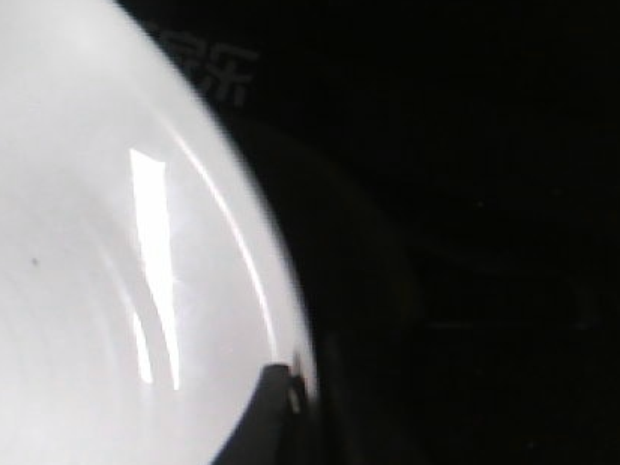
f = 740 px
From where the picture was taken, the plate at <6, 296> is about 0.143 metres away.
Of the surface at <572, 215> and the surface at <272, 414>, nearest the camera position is the surface at <272, 414>.
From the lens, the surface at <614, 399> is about 0.168 metres away.
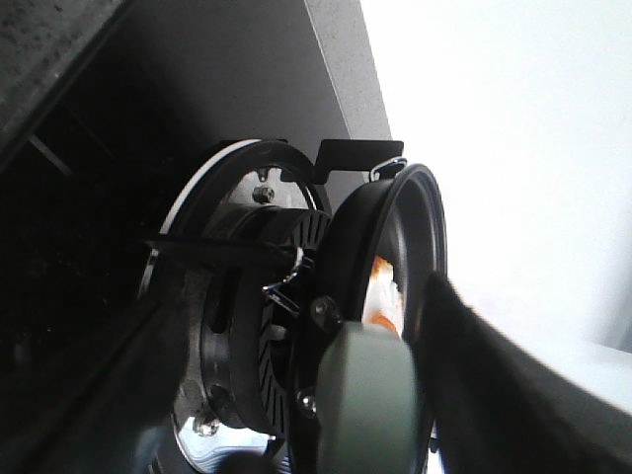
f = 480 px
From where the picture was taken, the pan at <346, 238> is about 0.175 metres away.
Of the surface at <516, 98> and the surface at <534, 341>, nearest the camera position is the surface at <516, 98>.
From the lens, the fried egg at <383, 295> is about 0.235 metres away.
